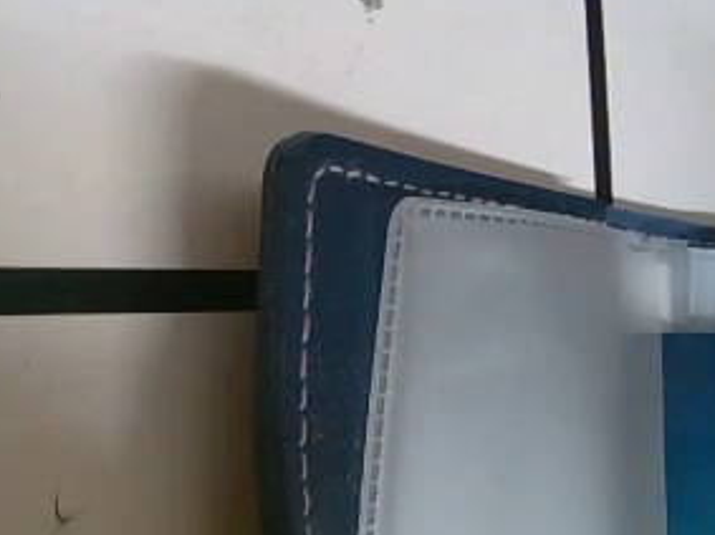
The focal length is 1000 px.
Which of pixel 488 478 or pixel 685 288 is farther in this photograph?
pixel 685 288

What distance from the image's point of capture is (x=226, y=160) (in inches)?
3.80

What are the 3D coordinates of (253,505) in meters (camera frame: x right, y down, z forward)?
(-0.010, 0.023, 0.095)

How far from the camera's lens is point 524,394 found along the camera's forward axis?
105 mm

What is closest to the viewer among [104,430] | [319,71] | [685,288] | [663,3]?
[104,430]

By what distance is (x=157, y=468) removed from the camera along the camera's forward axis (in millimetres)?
88

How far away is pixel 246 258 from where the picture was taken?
9.7cm

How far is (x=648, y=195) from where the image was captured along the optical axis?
145 mm

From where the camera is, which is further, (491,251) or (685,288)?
(685,288)

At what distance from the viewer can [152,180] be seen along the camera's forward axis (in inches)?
3.58

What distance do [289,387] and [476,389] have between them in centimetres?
2.5

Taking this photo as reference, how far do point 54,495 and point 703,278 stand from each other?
0.284 feet

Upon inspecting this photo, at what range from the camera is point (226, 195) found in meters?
0.096

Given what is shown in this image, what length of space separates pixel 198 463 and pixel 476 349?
3.0cm

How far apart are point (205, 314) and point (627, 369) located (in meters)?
0.052

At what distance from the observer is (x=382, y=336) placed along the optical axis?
0.299 feet

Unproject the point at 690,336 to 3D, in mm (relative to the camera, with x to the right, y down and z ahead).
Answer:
(41, 9, 126)
